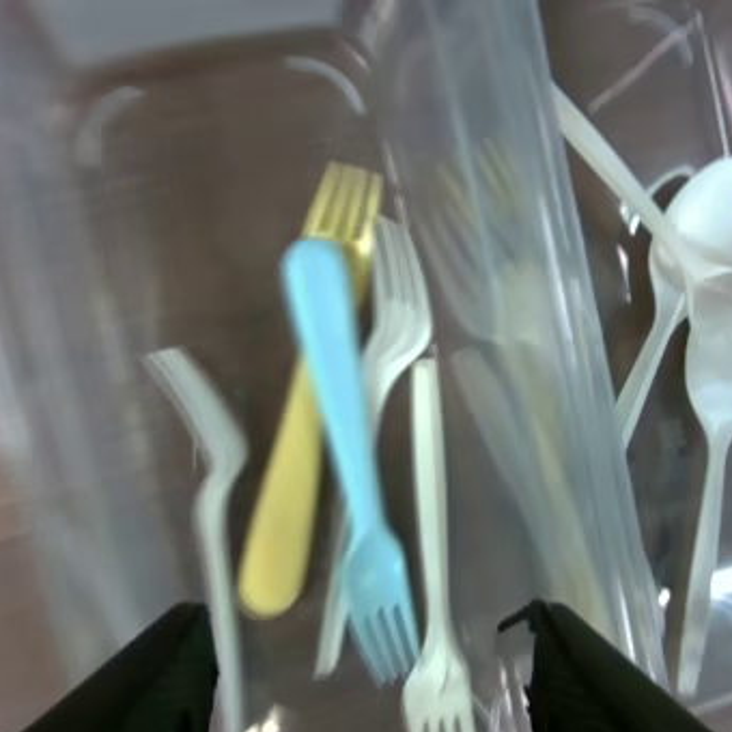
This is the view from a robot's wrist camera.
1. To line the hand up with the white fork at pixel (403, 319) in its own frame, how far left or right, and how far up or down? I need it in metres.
Right by 0.010m, down by 0.020m
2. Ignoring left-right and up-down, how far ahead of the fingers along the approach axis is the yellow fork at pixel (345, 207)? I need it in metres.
0.191m
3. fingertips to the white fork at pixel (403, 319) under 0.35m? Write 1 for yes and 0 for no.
1
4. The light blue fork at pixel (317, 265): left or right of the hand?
Left
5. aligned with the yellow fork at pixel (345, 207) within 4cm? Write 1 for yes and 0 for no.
1
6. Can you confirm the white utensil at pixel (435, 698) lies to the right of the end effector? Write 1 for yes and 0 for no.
1
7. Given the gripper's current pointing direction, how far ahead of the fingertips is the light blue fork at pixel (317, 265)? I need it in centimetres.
17.3cm
